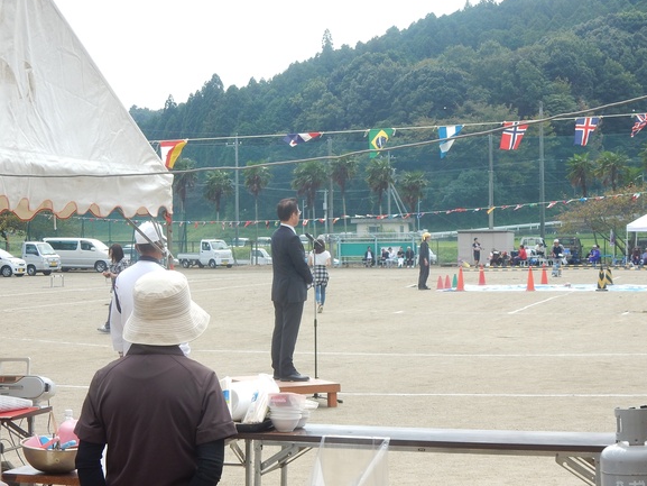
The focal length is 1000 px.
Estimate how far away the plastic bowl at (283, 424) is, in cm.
527.0
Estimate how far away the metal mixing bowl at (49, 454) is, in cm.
505.1
